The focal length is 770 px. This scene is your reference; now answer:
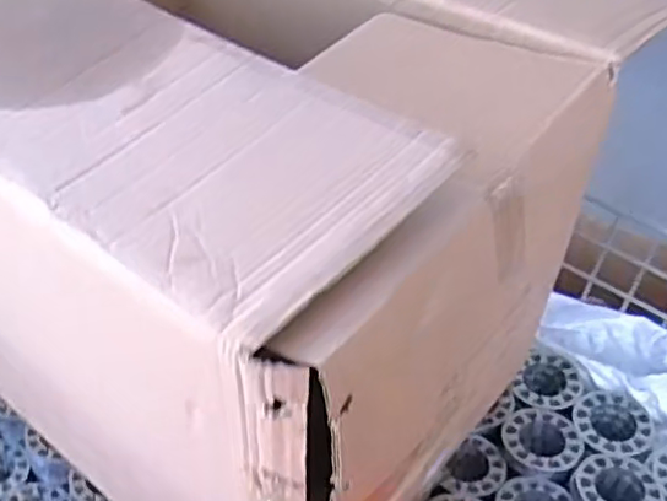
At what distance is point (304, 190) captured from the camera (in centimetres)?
51.8

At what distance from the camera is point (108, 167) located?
54.0cm

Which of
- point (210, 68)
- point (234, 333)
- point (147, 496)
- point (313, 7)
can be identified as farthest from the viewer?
point (313, 7)

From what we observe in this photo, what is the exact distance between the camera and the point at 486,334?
0.623m

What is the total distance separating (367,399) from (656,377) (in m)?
0.595

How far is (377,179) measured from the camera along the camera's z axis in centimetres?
52.0

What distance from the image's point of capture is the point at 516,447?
0.899 m

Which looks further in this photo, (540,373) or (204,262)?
(540,373)

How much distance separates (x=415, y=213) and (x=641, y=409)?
570mm

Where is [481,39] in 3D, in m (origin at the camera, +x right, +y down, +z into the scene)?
(0.128, -0.188, 0.745)

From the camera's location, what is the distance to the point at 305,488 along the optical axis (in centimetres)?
49.5

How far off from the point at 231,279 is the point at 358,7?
1.538 feet

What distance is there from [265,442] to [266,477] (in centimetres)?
3.6

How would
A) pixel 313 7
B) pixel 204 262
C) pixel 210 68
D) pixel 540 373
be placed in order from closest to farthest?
1. pixel 204 262
2. pixel 210 68
3. pixel 313 7
4. pixel 540 373

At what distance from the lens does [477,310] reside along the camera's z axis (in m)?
0.588

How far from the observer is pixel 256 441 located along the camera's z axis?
47.2 cm

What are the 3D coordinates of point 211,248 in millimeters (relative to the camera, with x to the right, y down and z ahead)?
(-79, 0, 483)

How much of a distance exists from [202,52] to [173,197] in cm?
17.2

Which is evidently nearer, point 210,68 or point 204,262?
point 204,262

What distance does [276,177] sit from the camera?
529 millimetres

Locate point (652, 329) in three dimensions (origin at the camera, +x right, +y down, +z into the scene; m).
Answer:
(0.380, 0.101, 0.984)

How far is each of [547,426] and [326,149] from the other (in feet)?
1.727
